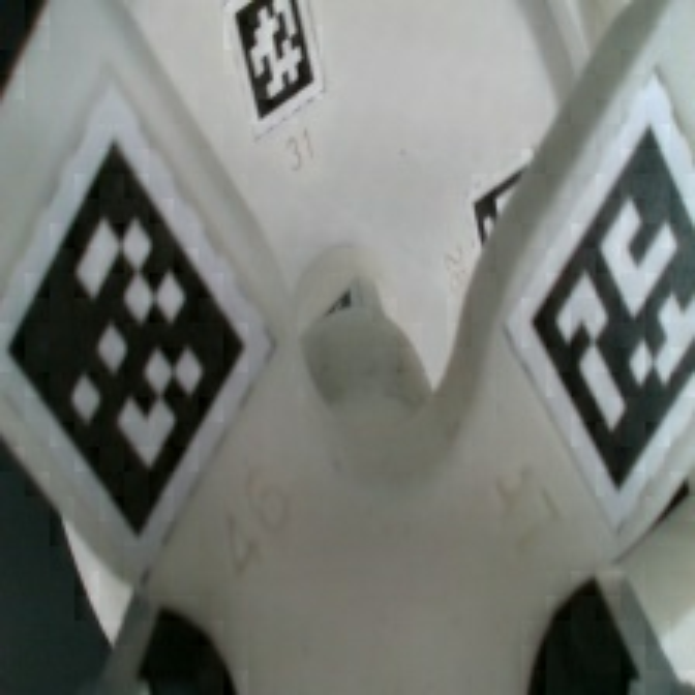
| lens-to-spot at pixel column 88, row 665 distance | 195 mm |
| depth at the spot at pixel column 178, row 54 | 161 mm |
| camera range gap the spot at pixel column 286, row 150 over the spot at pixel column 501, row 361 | 107 mm |
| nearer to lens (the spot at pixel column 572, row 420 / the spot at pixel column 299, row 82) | The spot at pixel column 572, row 420 |
